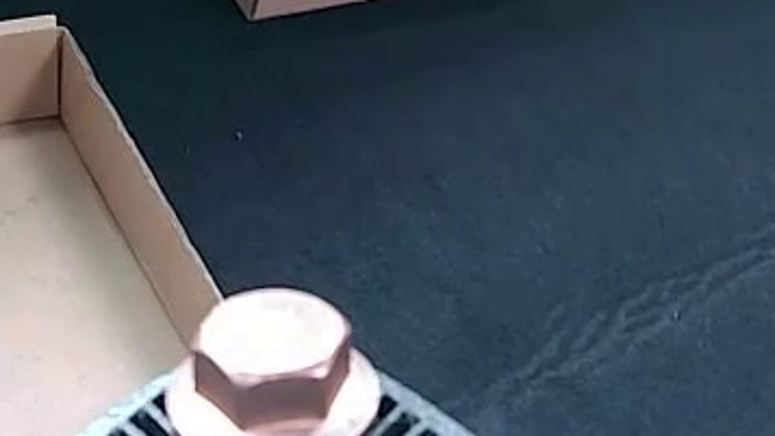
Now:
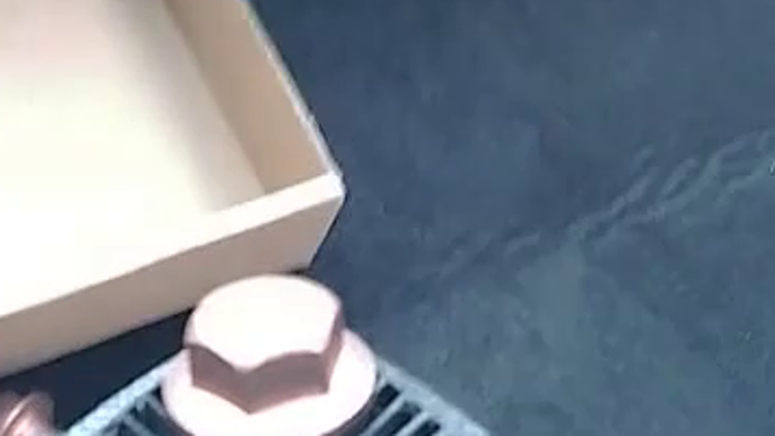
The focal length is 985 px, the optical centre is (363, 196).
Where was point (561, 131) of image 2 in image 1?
[475, 297]
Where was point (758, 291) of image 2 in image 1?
[670, 434]
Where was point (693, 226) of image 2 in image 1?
[605, 377]
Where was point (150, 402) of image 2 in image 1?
on the gripper
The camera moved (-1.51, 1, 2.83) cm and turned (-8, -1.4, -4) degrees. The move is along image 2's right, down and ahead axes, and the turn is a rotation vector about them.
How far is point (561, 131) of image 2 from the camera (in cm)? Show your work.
Same point in image 1: (475, 297)
Lens distortion: small
Corrected for the turn = (475, 297) rotated by (8, 1.4, 4) degrees = (496, 168)
Shift in x = 496 - 561 = -65 px
Pixels from centre = 496 - 363 = 133 px
Depth = (focal length * move right - pixels from centre * move ahead) / shift = (985 * (-1.51) - 133 * 2.83) / (-65) = (-1487.35 - 376.39) / (-65) = -1863.74 / (-65) = 28.7 cm
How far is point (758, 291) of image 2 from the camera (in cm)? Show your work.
Same point in image 1: (670, 434)
Lens distortion: small
Corrected for the turn = (670, 434) rotated by (8, 1.4, 4) degrees = (676, 315)
Shift in x = 676 - 758 = -82 px
Pixels from centre = 676 - 363 = 313 px
Depth = (focal length * move right - pixels from centre * move ahead) / shift = (985 * (-1.51) - 313 * 2.83) / (-82) = (-1487.35 - 885.79) / (-82) = -2373.14 / (-82) = 28.9 cm
